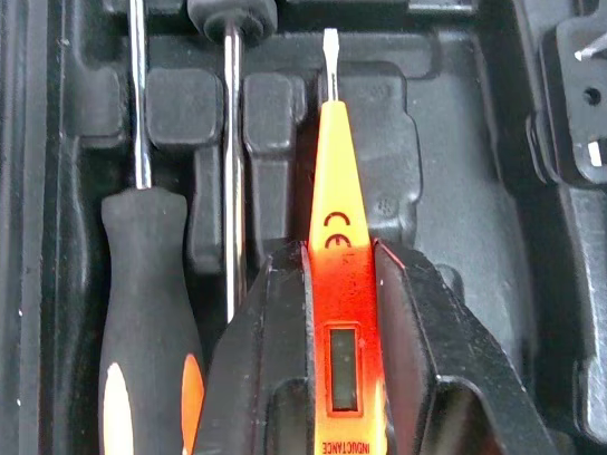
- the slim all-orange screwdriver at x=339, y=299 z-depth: 9.4 centimetres.
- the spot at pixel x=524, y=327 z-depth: 11.9 centimetres.
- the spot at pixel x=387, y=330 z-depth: 8.4 centimetres.
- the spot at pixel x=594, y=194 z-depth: 10.6 centimetres.
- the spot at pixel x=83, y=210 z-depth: 10.0 centimetres.
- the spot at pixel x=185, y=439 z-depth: 9.3 centimetres.
